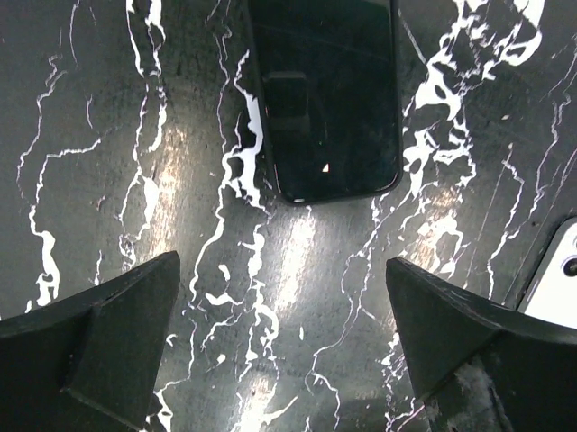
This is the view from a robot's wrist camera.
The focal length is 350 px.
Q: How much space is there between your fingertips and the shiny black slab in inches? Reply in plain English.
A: Distance from the fingertips to the shiny black slab: 4 inches.
